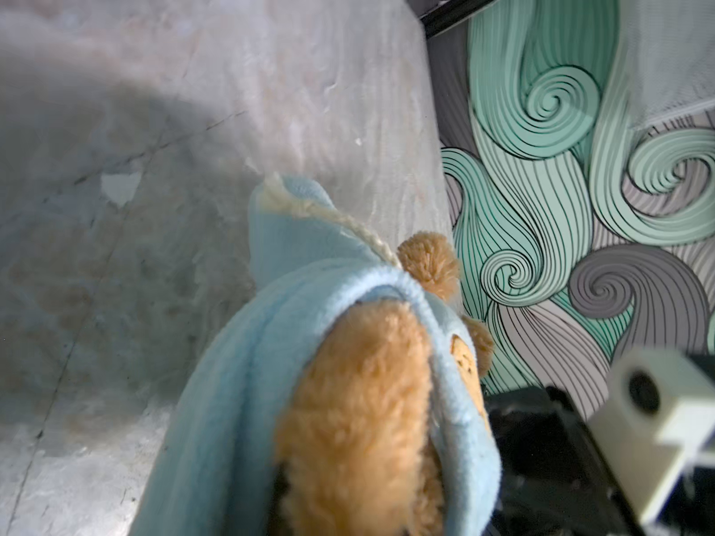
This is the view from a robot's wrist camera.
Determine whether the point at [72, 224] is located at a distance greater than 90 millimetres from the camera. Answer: yes
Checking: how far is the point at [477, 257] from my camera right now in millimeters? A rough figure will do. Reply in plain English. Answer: Measured from the camera, the point at [477, 257] is 674 millimetres away.
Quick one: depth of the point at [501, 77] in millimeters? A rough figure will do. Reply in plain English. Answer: From the viewpoint of this photo, the point at [501, 77] is 603 millimetres away.
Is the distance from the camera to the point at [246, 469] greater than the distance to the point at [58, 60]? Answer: no
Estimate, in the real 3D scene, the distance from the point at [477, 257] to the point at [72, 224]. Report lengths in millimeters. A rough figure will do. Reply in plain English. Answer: The estimated distance from the point at [72, 224] to the point at [477, 257] is 671 millimetres.
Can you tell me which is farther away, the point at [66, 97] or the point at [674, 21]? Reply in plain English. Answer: In this photo, of the point at [66, 97] and the point at [674, 21], the more distant one is the point at [674, 21].
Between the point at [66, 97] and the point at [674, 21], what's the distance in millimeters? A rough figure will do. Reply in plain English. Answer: Straight-line distance, the point at [66, 97] to the point at [674, 21]: 675 millimetres.
